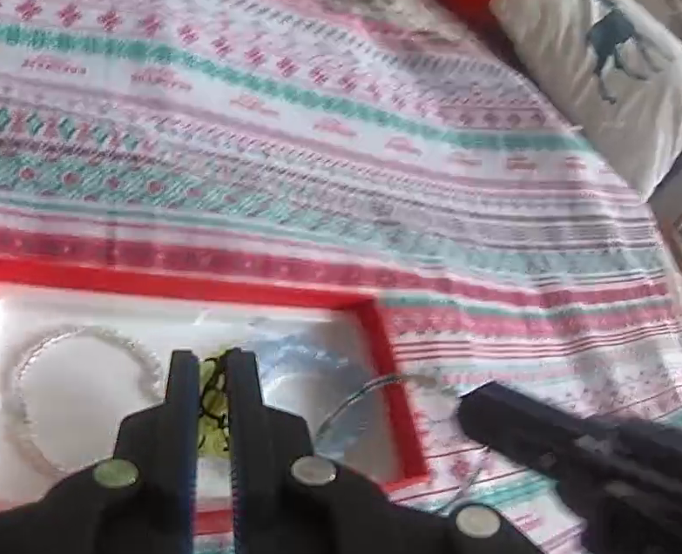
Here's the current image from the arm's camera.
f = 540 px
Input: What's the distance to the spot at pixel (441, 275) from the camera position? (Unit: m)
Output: about 0.369 meters
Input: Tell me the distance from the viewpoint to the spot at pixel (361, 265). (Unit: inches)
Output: about 12.7 inches
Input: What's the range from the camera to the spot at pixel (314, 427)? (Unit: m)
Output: about 0.218 meters
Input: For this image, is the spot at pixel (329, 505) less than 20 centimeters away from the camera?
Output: yes
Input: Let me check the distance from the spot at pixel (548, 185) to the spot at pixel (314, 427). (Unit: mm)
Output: about 388 millimeters
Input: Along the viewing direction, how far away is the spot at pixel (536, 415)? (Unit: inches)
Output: about 6.2 inches
